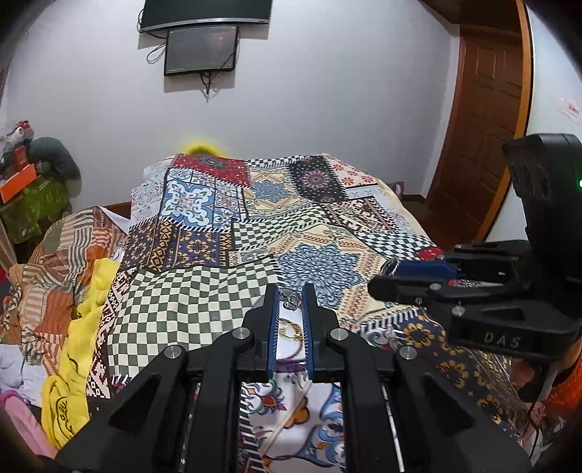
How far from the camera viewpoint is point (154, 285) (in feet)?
0.927

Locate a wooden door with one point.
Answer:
(483,138)

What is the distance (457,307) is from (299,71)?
144.4 centimetres

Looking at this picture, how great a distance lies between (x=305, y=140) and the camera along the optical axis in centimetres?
140.3

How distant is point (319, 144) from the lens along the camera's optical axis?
1.449 m

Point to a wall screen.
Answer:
[200, 49]

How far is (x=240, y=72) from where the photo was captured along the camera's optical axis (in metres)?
1.009

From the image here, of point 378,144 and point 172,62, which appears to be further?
point 378,144

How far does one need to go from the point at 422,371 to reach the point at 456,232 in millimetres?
2081

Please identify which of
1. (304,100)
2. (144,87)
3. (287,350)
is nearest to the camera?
(287,350)

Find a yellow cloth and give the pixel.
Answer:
[78, 342]

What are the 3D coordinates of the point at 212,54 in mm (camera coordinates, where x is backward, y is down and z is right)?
(-841, -955, -418)

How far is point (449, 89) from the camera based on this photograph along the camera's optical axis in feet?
4.500

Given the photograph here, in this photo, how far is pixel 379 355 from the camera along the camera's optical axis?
0.068 metres

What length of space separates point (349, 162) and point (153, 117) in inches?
55.15

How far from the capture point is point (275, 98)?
3.846 feet

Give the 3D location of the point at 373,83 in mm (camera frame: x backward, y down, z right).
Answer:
(-1250, -1078, 581)

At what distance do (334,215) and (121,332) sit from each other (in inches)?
18.20

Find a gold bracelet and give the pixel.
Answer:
(288, 329)

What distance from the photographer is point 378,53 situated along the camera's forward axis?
1105 mm

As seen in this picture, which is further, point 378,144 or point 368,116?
point 378,144
